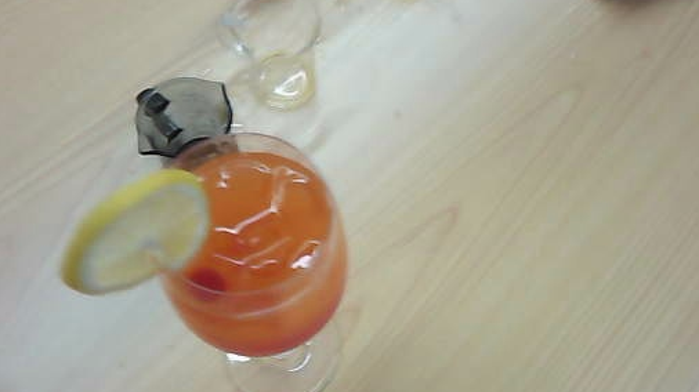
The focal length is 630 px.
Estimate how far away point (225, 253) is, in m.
0.23
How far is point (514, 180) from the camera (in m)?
0.47
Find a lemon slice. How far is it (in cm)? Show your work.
Position in the image: (147, 229)
Edges: (64, 258), (207, 205)
Size in the image = sqrt((207 - 64)**2 + (258 - 205)**2) = 153 px
Actual size ~ 5.0 cm
Depth = focal length * actual size / size in the image = 630 * 5.0 / 153 = 20.6 cm
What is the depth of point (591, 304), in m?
0.43
